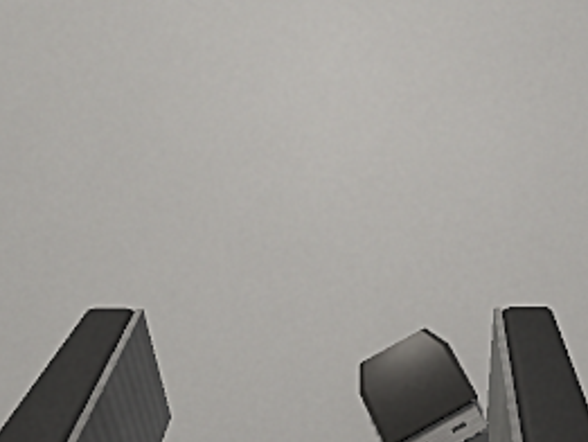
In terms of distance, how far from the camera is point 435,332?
0.175 m

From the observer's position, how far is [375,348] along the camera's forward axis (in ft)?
0.582

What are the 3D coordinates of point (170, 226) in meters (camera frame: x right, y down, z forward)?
(-0.033, 0.002, 0.205)

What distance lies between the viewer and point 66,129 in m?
0.227

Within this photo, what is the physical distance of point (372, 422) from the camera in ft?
0.560

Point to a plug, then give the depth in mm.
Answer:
(420, 400), 161 mm

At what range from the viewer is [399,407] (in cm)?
16.2

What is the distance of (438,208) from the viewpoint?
0.614 feet

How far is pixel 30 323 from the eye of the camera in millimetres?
205

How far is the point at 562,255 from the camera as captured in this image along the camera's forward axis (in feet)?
0.569
